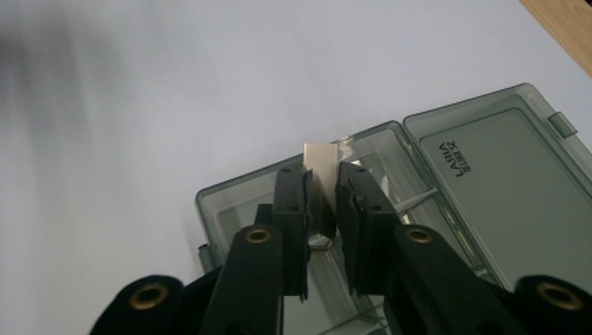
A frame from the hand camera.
What depth would a depth sensor at the camera report for pixel (74,134)? (Unit: centimeters) -> 21.6 cm
What distance is the small flat metal plate at (319,168) from the camera at? (Unit: centimeters) -> 10.0 cm
Measure the straight-line distance from pixel (41,150) to pixel (380,182). (Unit: centimeters) -> 24.0 cm
